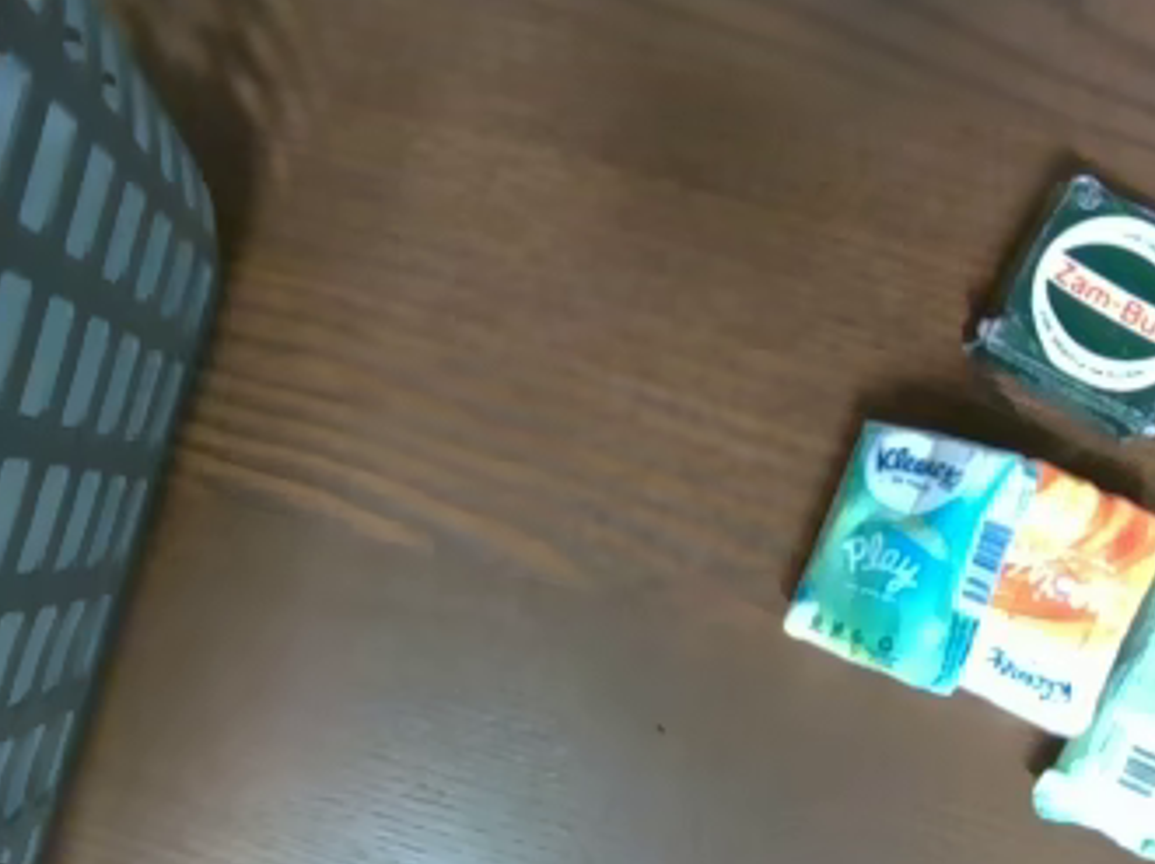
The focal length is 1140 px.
Would a gripper starting at the left edge of the image have more or less risk of hitting the dark green round-labelled Zam-Buk tin at (x=1121, y=285) than one at the right edge?
a. more b. less
b
Starting from the centre of the picture, which direction leads away from the mint wipes pack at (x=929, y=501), right or left?
a. right b. left
b
